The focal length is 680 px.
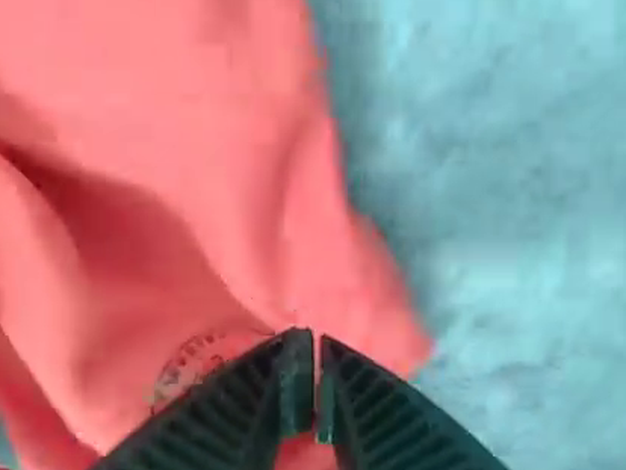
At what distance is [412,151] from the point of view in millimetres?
134

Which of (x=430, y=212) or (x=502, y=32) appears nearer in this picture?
(x=502, y=32)

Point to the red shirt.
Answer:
[92,148]

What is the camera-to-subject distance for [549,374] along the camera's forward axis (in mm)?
163

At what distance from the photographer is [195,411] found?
0.106 metres

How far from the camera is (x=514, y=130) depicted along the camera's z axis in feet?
0.423

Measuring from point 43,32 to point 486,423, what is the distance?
136mm

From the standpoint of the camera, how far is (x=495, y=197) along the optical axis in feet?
0.453

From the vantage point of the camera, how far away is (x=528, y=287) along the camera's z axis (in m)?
0.150

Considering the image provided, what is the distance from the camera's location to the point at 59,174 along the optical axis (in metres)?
0.135

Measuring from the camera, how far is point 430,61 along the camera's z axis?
0.404 ft

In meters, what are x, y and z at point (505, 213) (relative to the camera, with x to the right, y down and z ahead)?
(0.040, -0.004, 0.140)

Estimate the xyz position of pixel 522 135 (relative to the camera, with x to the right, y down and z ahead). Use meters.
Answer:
(0.040, -0.019, 0.129)

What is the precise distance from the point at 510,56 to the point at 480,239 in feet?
0.133

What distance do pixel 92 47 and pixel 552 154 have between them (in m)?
0.087

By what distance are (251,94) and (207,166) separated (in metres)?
0.016

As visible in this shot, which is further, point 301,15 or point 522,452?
point 522,452

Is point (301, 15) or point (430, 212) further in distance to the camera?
point (430, 212)
